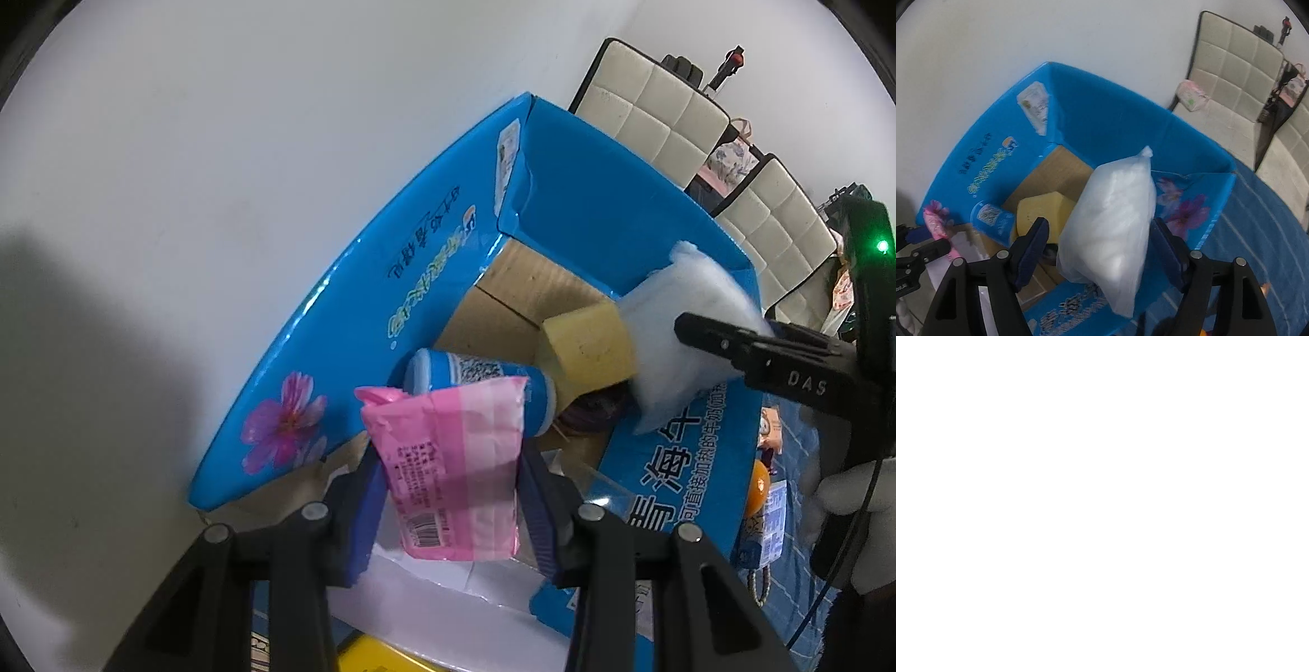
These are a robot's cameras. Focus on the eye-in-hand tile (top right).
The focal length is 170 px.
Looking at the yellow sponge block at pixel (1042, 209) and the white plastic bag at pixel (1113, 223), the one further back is the yellow sponge block.
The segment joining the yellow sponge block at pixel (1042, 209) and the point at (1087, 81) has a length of 14.1 centimetres.
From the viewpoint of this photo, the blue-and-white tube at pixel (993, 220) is 18.3 centimetres away.
